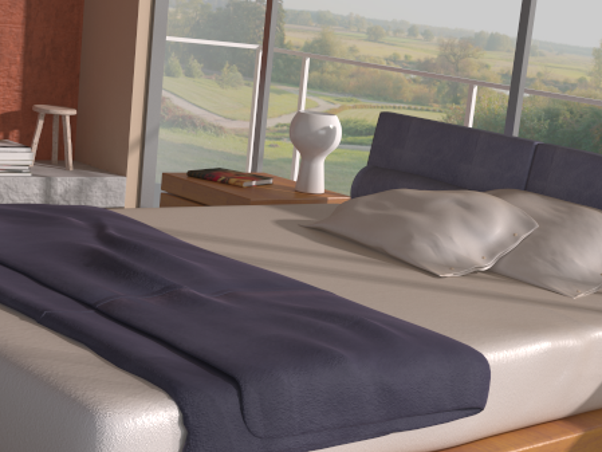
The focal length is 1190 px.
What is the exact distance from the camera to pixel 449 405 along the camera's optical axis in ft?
9.07

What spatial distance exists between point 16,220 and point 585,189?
1.90m

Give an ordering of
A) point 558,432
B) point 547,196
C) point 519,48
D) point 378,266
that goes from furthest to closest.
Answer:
point 519,48
point 547,196
point 378,266
point 558,432

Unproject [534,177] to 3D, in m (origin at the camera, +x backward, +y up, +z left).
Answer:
(-4.31, 0.18, -0.85)

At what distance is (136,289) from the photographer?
2.98 metres

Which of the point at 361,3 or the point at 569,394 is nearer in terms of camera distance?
the point at 569,394

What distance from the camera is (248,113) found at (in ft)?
78.3

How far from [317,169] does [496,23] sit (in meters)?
19.2

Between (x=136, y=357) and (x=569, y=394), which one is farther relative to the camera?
(x=569, y=394)

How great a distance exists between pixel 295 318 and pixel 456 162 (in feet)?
6.30

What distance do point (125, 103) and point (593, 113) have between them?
18.3 metres

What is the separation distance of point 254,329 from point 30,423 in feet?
1.85

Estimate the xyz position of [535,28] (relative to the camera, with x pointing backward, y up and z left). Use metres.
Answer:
(-23.59, 3.94, -4.68)

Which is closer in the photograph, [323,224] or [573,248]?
[573,248]

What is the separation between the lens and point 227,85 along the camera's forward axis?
23753 mm

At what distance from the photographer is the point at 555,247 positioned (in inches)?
148

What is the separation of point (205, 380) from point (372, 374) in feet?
1.30

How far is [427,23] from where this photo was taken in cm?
2356

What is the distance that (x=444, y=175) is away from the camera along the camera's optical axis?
15.2ft

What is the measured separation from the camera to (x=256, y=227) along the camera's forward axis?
4.18 m

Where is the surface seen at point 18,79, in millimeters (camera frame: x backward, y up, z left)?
(-7096, 833, 1610)

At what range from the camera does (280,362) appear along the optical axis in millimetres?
2510

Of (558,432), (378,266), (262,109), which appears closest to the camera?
(558,432)
